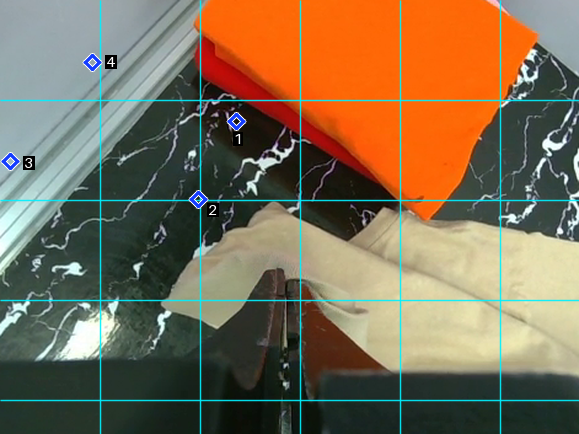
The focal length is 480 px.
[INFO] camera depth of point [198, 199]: 399 mm
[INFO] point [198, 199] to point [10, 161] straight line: 151 mm
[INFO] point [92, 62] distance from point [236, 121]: 129 mm
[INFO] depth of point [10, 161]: 381 mm
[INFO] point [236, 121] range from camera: 423 mm
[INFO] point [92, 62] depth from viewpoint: 404 mm
